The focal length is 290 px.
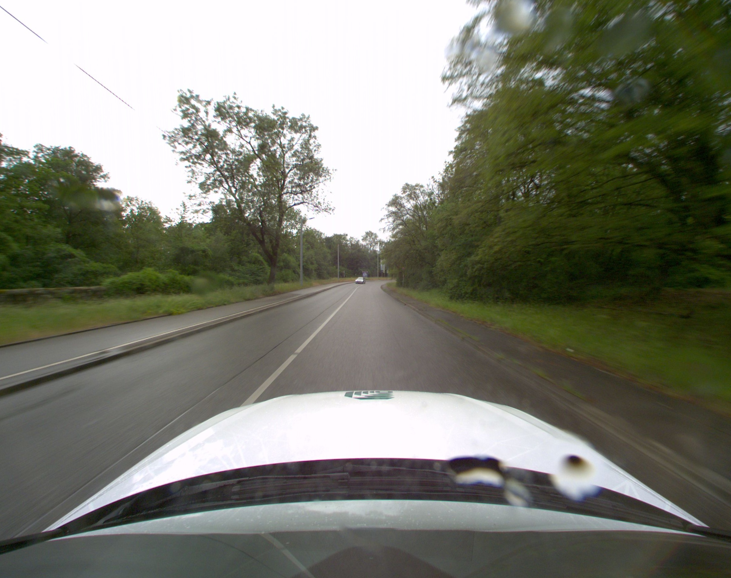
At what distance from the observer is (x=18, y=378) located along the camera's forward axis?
4.57m

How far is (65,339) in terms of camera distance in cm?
741

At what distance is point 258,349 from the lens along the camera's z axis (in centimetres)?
663

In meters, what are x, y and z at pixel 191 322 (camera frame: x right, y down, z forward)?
(-5.97, 1.12, 10.16)

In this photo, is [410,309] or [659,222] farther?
[410,309]

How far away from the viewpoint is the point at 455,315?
38.9 ft

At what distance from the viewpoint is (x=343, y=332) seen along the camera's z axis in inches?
346

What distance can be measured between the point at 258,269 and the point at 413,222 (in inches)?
802

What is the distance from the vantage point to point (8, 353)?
19.6 feet

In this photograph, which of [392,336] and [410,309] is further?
[410,309]

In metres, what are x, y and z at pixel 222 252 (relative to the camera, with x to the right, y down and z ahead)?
(-16.53, -4.16, 33.85)

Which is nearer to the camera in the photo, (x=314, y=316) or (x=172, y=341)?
(x=172, y=341)

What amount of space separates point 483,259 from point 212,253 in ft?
102

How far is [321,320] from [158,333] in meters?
5.07

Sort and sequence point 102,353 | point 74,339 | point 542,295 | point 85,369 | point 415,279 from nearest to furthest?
point 85,369
point 102,353
point 74,339
point 542,295
point 415,279

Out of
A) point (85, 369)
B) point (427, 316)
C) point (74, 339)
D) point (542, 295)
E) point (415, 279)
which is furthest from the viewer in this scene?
point (415, 279)

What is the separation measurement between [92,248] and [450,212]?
143 ft

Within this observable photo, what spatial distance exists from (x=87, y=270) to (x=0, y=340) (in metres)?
27.0

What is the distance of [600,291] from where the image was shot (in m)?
14.4

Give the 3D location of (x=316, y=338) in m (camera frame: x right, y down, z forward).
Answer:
(-1.30, 1.29, 7.91)

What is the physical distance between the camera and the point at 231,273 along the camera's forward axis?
108 feet

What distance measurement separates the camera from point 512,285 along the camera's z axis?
16.0m

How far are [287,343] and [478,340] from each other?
458 cm
